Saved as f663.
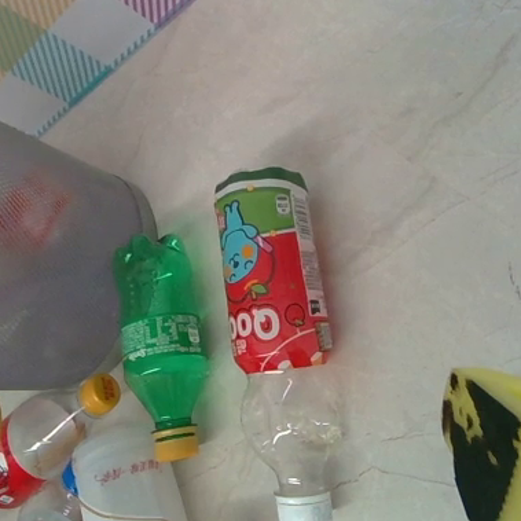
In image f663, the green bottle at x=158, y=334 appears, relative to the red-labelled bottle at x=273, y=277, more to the left.
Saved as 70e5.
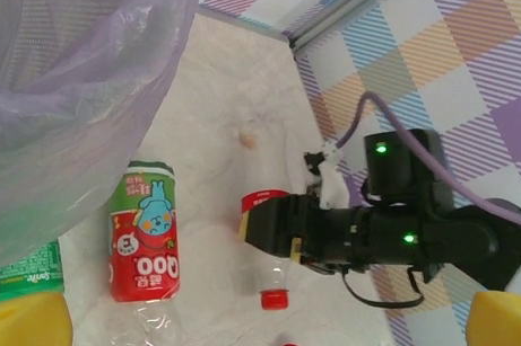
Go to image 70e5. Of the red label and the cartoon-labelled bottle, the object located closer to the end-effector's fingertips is the red label.
